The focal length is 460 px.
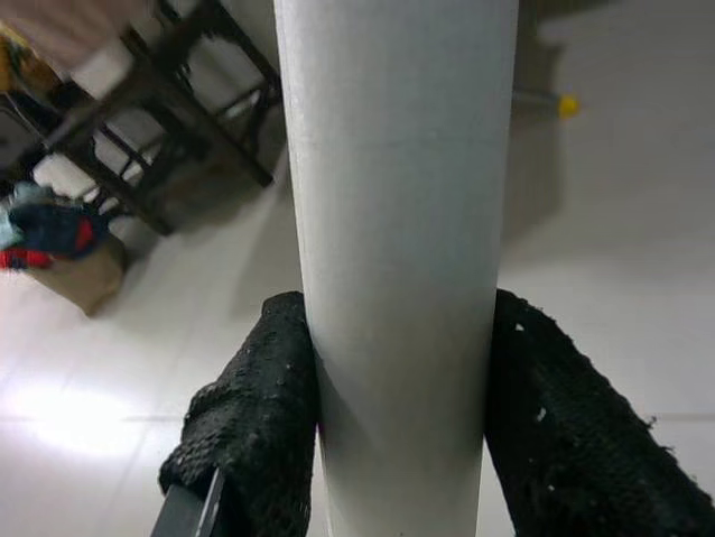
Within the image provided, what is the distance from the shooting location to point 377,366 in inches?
2.75

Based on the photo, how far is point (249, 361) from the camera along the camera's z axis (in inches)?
2.68

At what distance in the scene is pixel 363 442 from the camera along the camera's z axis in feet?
0.255

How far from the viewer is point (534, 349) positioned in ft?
0.223

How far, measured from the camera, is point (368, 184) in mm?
61

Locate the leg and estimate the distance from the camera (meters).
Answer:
[396,269], 0.064 meters

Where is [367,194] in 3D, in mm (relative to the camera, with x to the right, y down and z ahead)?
(1, -10, 61)

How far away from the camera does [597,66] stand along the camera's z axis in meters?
0.827

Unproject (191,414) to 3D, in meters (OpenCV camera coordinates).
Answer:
(-0.022, 0.019, 0.060)

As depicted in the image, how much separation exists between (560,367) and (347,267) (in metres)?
0.033

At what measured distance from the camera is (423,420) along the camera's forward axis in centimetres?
7.4

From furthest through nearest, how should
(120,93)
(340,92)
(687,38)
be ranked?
(120,93) → (687,38) → (340,92)

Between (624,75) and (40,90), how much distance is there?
1279 millimetres

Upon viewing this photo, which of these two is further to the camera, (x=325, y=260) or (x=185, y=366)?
(x=185, y=366)

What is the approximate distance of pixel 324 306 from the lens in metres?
0.071

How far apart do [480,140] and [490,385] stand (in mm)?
42

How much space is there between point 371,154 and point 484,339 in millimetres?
35

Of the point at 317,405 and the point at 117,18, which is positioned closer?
the point at 317,405
